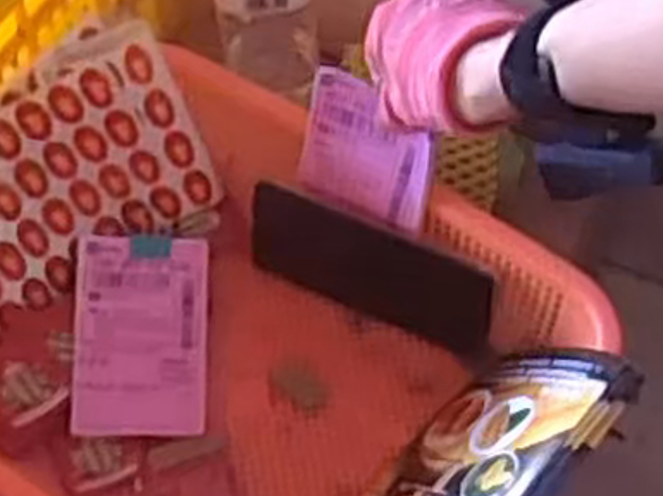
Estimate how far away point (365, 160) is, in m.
0.72
